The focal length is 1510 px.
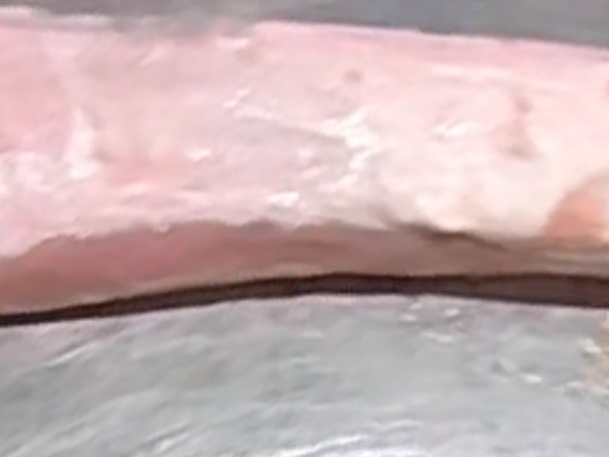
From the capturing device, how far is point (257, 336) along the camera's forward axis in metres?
0.669

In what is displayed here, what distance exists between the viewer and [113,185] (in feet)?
2.082

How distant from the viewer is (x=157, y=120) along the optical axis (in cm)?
64.7

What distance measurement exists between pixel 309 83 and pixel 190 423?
0.514 ft

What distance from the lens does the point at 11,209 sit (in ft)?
2.062

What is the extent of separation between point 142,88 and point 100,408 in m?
0.139

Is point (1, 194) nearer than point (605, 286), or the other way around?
point (1, 194)

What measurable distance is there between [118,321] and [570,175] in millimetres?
207

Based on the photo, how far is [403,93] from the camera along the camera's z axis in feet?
2.179

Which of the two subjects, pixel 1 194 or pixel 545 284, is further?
pixel 545 284

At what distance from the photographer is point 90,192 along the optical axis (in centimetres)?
63.3

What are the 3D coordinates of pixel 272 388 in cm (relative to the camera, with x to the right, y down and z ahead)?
(-1.4, 7.0, 65.6)

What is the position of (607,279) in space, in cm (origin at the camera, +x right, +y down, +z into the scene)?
(13.9, 2.3, 69.4)

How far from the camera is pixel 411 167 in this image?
0.649m

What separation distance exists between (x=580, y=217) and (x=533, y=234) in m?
0.021

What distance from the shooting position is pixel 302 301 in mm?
677

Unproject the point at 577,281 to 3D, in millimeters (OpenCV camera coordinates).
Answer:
(126, 25, 699)

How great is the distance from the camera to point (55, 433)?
2.088 feet

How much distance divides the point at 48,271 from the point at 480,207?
18.5 centimetres

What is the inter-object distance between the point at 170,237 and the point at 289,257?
55 millimetres
